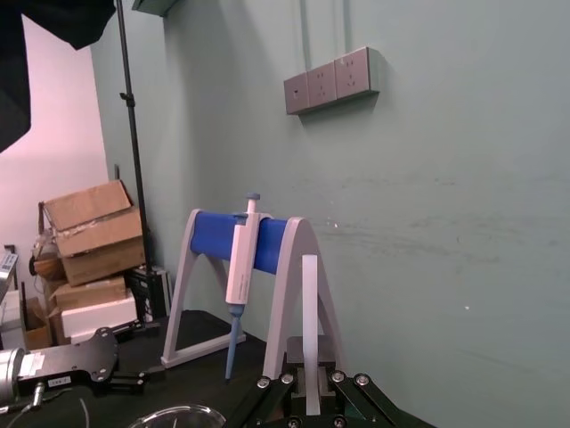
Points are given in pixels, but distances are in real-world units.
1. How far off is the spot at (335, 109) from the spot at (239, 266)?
51 centimeters.
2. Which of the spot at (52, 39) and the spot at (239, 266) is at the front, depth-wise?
The spot at (239, 266).
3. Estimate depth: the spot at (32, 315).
213 centimeters.
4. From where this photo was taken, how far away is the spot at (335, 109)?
82 centimeters.
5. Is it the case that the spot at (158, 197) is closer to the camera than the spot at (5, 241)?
Yes.
